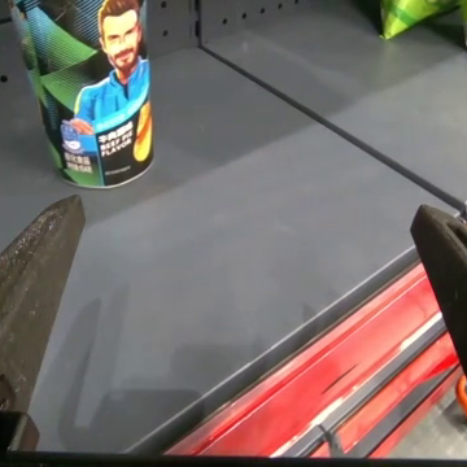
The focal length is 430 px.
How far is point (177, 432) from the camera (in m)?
0.165
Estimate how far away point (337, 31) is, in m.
0.435
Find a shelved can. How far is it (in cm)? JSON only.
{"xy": [82, 34], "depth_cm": 20.7}
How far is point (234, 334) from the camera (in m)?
0.195
